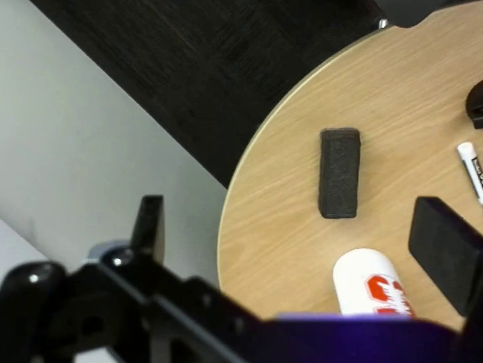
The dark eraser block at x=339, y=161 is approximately 5.1cm in width.
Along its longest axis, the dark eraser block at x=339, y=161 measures 12.6cm.
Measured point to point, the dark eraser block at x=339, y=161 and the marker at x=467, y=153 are 16.9cm apart.
